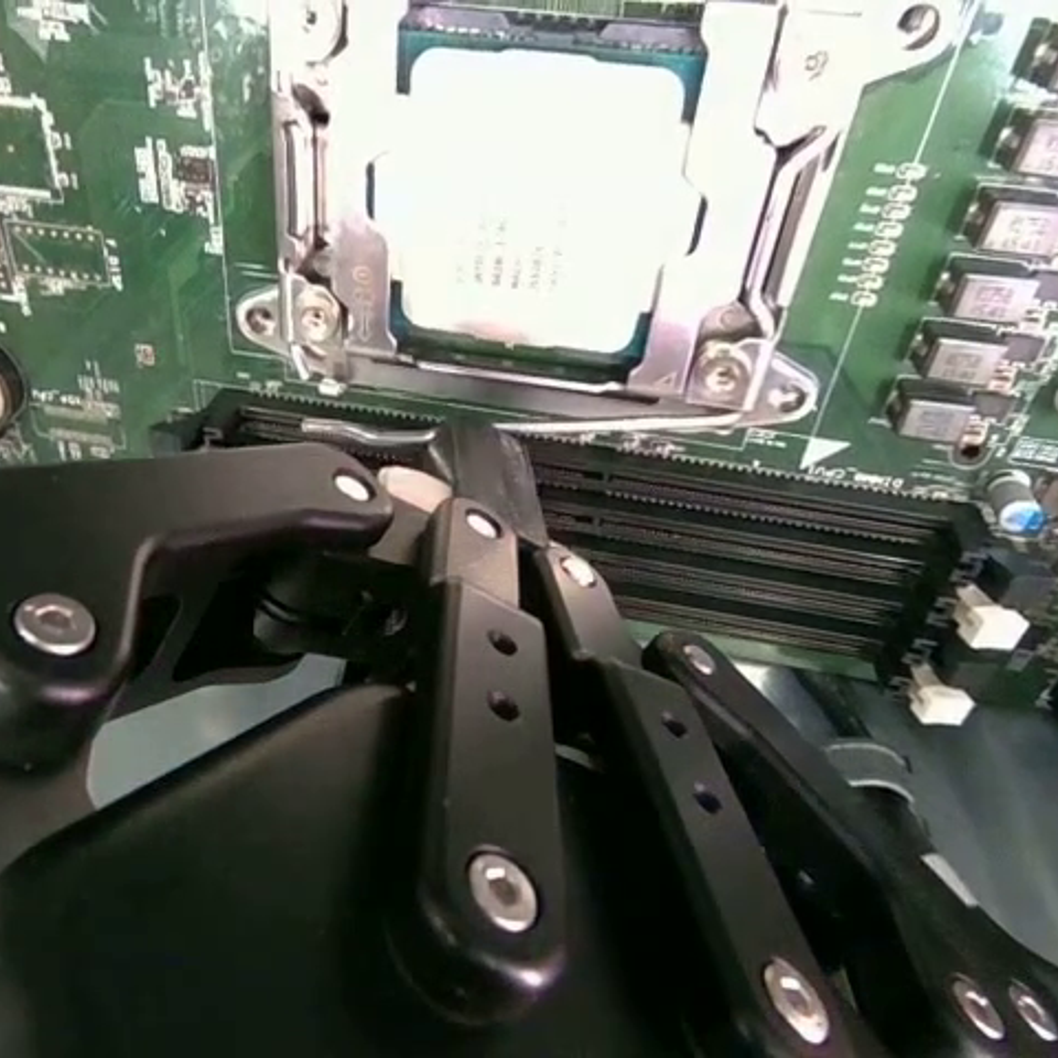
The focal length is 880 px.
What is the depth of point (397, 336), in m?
0.152
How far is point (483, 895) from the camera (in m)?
0.063
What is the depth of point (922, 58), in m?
0.117
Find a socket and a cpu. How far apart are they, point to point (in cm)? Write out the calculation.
Socket: at (296, 208), depth ≈ 14.3 cm
Cpu: at (536, 208), depth ≈ 13.3 cm
Difference across the image ≈ 3.8 cm
Depth difference = 14.3 - 13.3 = 1.0 cm
Total distance = √(difference across the image² + depth difference²) = √(3.8² + 1.0²) = 3.9 cm
